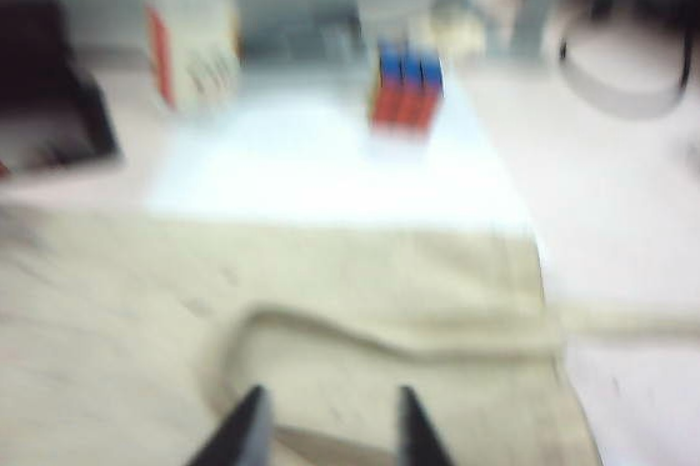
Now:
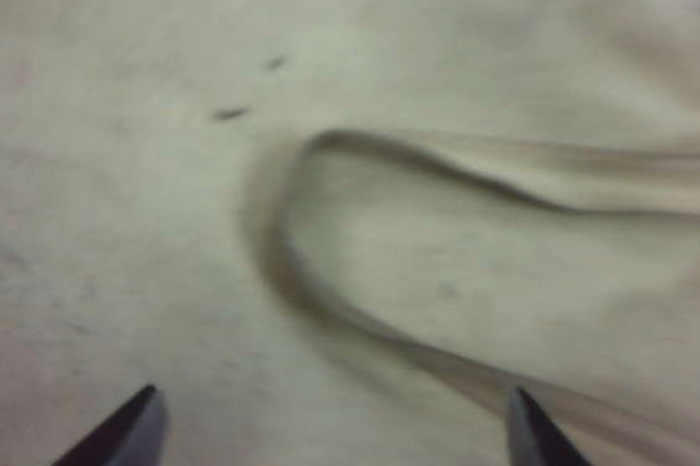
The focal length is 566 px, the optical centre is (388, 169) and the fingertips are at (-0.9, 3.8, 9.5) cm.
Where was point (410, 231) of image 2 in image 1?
[311, 374]
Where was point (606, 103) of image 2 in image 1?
[439, 290]
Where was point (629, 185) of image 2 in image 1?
[456, 336]
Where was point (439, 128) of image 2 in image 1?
[331, 308]
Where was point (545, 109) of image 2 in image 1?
[399, 294]
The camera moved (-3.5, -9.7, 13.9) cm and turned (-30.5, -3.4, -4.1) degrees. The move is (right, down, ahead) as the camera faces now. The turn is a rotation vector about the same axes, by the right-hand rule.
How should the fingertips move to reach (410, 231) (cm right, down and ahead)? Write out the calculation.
Same point in image 1: (311, 374)
Lens distortion: small
With the camera's turn undone = (311, 374) rotated by (30.5, 3.4, 4.1) degrees = (345, 59)
Shift in y = 59 - 231 = -172 px
Pixels from centre = 59 - 169 = -110 px
Depth = (focal length × move down - pixels from centre × move ahead) / shift = (566 × (-9.7) - (-110) × 13.9) / (-172) = (-5490.2 - (-1529)) / (-172) = -3961.2 / (-172) = 23.0 cm
Right of the camera = (x - centre x) × depth / focal length = (410 - 388) × 23.0 / 566 = 0.9 cm
Down from the camera = (y - centre y) × depth / focal length = (231 - 169) × 23.0 / 566 = 2.5 cm
Offset = (right, down, depth) - fingertips = (0.9, 2.5, 23.0) - (-0.9, 3.8, 9.5) = (1.8, -1.3, 13.5) cm
Would closing now pinch that exact spot? no
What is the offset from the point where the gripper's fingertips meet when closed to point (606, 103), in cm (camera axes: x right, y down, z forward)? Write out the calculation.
Same point in image 1: (439, 290)
Lens distortion: small
With the camera's turn undone = (439, 290) rotated by (30.5, 3.4, 4.1) degrees = (478, -15)
Shift in x = 478 - 606 = -128 px
Pixels from centre = 478 - 388 = 90 px
Depth = (focal length × move right - pixels from centre × move ahead) / shift = (566 × (-3.5) - 90 × 13.9) / (-128) = (-1981 - 1251) / (-128) = -3232 / (-128) = 25.2 cm
Right of the camera = (x - centre x) × depth / focal length = (606 - 388) × 25.2 / 566 = 9.7 cm
Down from the camera = (y - centre y) × depth / focal length = (103 - 169) × 25.2 / 566 = -2.9 cm
Offset = (right, down, depth) - fingertips = (9.7, -2.9, 25.2) - (-0.9, 3.8, 9.5) = (10.6, -6.7, 15.7) cm
Would closing now pinch that exact spot? no
